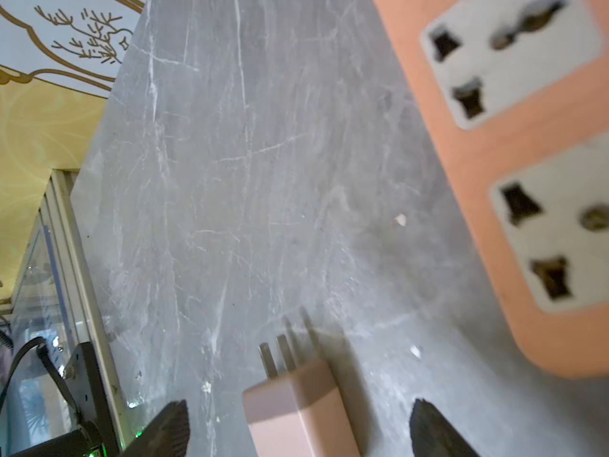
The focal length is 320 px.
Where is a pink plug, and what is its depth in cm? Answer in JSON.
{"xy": [300, 437], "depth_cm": 12.9}
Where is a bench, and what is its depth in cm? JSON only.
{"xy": [246, 147], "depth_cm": 18.7}
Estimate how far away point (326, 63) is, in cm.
15.2
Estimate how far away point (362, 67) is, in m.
0.14
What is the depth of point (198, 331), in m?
0.21
